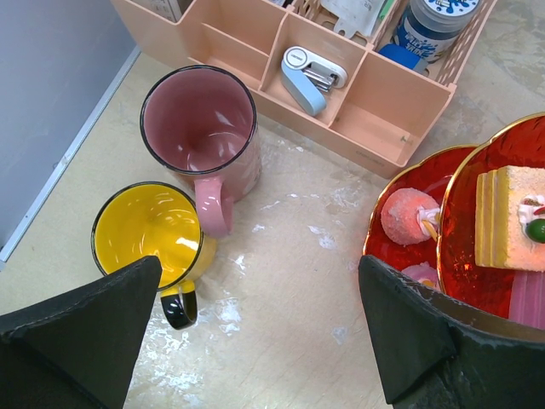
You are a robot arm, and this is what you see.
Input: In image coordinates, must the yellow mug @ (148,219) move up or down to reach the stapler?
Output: up
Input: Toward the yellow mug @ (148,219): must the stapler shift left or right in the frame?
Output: left
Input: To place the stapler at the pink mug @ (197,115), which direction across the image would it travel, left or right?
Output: left
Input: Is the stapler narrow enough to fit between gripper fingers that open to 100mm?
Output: Yes.
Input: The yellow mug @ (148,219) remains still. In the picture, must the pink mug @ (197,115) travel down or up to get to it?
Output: down
